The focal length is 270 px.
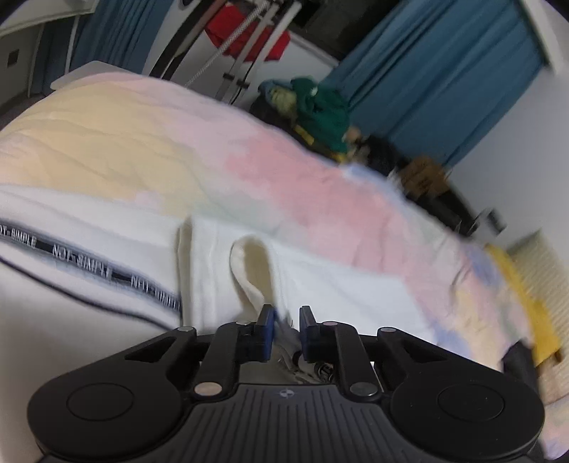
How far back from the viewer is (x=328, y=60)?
1.350m

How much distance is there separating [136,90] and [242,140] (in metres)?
0.190

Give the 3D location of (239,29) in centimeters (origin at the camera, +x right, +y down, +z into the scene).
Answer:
(-18.5, -83.7, 76.4)

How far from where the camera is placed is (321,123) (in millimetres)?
1189

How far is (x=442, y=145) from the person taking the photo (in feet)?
5.769

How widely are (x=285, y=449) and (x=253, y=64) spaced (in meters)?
1.112

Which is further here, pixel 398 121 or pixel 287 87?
pixel 398 121

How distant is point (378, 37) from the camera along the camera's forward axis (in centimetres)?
112.6

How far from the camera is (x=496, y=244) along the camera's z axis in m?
1.537

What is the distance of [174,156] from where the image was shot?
0.865 ft

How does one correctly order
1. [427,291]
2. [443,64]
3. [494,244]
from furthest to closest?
[494,244]
[443,64]
[427,291]

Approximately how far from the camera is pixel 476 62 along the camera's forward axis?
46.89 inches

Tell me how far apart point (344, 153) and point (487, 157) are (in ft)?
4.745

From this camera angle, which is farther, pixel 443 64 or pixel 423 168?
pixel 423 168

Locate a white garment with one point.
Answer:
[106, 227]

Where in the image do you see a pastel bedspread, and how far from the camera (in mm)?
(270,156), 415 mm

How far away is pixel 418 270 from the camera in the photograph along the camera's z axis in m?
0.565

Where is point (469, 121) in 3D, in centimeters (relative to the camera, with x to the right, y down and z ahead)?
(148.1, -99.6, 159.9)

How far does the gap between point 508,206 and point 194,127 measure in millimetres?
2162
